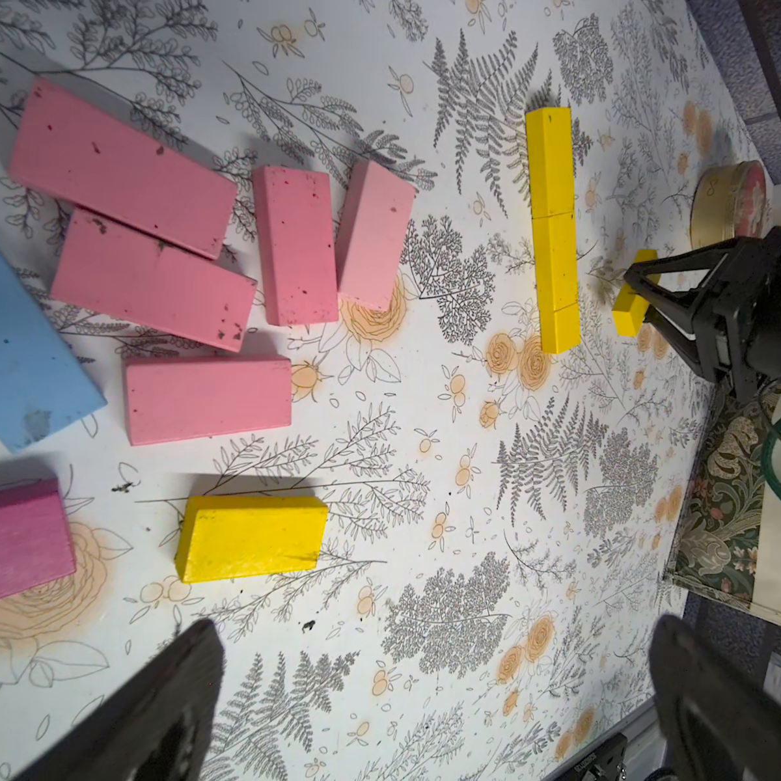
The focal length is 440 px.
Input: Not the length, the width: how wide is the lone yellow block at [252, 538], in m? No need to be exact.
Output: 0.03 metres.
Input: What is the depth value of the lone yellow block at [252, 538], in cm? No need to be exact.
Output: 19 centimetres.
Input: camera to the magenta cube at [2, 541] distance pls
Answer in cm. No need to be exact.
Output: 14 centimetres.
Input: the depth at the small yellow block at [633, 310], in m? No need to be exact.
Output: 0.34 metres.
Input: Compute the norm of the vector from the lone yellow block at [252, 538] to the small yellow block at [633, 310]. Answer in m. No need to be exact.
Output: 0.30 metres.
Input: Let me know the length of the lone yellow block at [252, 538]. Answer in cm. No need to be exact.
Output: 6 centimetres.
